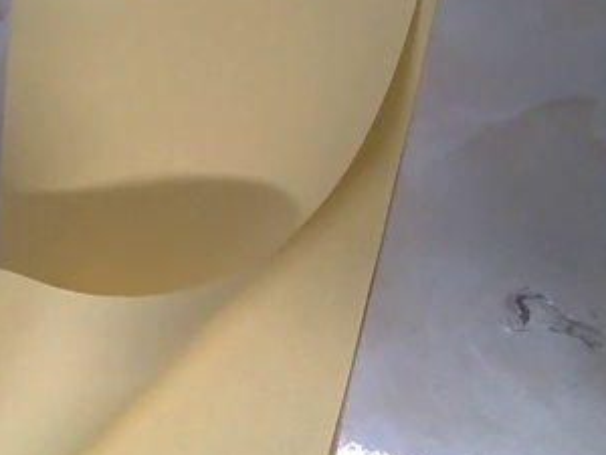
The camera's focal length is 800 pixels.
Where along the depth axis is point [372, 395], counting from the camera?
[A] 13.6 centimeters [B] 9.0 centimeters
A
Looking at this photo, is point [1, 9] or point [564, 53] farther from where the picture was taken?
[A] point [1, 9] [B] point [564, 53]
A
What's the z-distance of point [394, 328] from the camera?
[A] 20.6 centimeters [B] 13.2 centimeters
B
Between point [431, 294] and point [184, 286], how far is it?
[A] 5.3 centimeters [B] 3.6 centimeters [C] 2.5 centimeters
A
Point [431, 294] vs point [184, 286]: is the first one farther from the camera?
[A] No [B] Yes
A
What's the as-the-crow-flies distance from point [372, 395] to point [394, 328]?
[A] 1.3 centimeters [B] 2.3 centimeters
A
